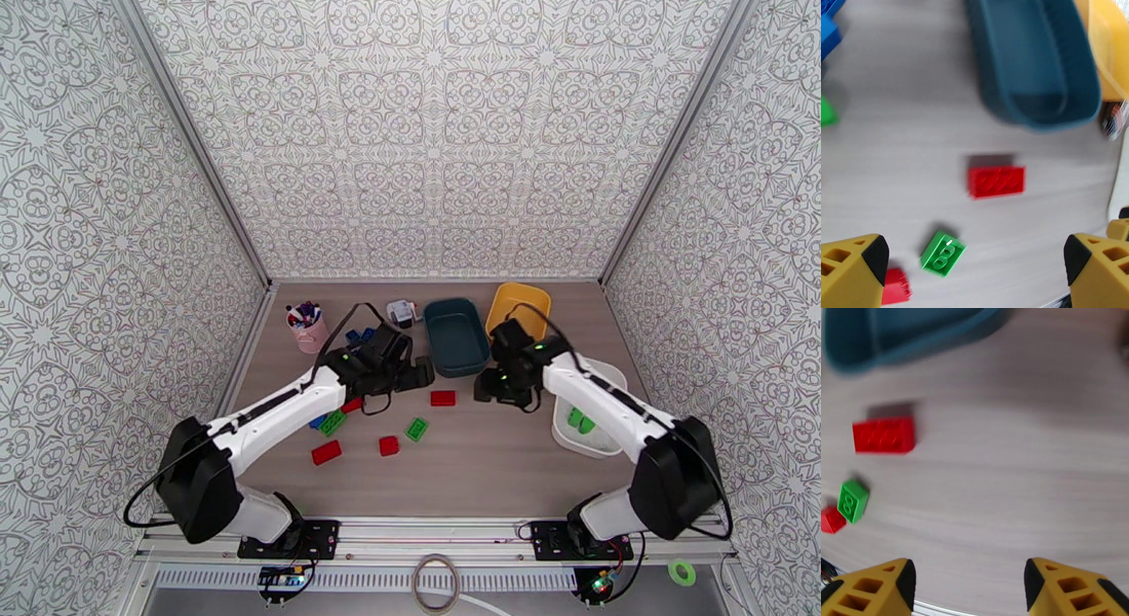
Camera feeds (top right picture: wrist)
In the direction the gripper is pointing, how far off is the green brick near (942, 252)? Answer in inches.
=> around 3.0 inches
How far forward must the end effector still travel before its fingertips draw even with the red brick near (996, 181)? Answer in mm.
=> around 133 millimeters
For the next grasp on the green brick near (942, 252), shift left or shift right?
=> left
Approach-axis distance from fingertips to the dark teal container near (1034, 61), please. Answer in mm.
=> around 240 millimeters
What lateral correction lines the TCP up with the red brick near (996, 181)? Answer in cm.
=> right: 2.9 centimeters
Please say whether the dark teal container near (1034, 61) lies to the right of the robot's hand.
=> yes
